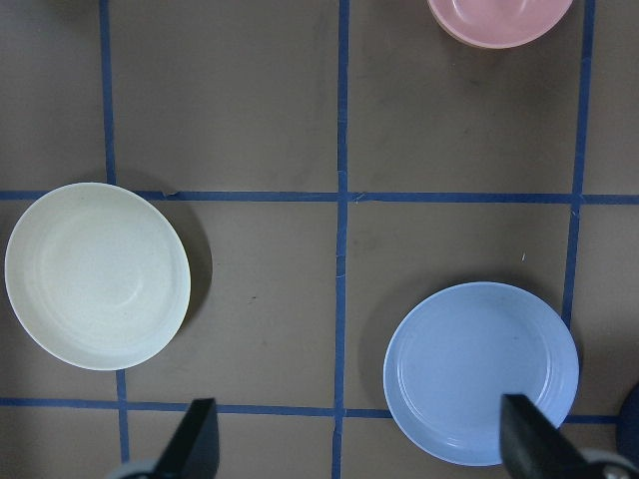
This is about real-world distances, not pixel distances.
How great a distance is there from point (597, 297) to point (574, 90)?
0.21 m

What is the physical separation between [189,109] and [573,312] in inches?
18.00

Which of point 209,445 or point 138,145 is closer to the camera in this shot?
point 209,445

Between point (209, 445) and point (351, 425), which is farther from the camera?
point (351, 425)

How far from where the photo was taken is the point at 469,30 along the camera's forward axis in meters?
0.44

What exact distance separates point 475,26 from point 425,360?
1.128 ft

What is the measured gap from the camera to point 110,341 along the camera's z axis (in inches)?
20.21

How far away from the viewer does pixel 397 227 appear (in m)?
0.49

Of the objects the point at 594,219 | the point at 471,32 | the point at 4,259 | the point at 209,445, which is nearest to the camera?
the point at 209,445

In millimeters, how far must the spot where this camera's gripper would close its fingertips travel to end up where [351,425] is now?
393

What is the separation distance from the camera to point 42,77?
1.593 feet

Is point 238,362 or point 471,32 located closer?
point 471,32

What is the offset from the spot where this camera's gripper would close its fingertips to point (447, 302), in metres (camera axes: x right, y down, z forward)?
(0.121, 0.009, 0.328)

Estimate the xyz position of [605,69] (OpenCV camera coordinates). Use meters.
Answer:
(0.280, -0.168, 0.455)

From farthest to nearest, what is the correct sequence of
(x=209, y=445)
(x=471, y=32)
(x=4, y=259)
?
(x=4, y=259) > (x=471, y=32) > (x=209, y=445)

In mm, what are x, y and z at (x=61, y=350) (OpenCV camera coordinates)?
(-283, 121, 503)

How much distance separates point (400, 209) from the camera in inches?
19.10

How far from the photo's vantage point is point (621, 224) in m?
0.47

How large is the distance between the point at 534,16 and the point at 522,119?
0.309 ft

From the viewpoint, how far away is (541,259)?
1.592ft

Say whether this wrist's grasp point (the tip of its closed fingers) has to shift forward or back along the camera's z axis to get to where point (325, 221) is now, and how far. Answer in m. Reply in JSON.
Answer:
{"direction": "forward", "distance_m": 0.331}

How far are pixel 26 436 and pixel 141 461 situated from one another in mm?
141

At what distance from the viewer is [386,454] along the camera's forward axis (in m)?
0.53

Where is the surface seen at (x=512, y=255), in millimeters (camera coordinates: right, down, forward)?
(200, 17, 486)

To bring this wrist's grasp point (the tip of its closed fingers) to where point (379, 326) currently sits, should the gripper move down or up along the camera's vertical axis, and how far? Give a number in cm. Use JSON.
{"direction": "down", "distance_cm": 3.7}

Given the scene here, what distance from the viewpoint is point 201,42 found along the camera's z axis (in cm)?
47.2

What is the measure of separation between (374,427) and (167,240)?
0.31 metres
